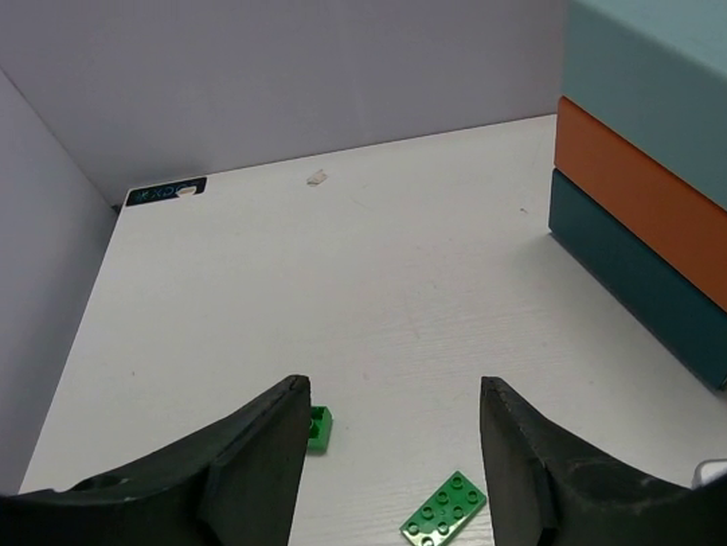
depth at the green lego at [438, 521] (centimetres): 39.6
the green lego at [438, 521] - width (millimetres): 32
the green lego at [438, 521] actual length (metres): 0.063
